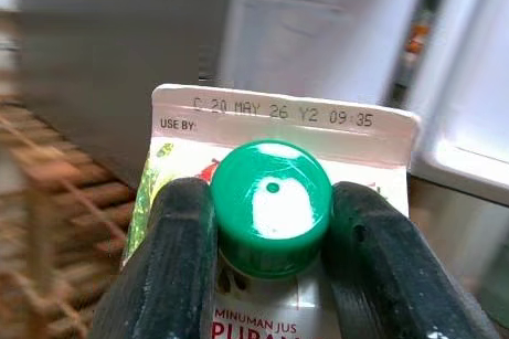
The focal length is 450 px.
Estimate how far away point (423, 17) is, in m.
0.61
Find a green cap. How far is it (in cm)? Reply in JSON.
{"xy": [272, 190], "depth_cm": 9.3}
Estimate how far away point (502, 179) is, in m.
0.55
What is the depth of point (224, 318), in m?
0.10
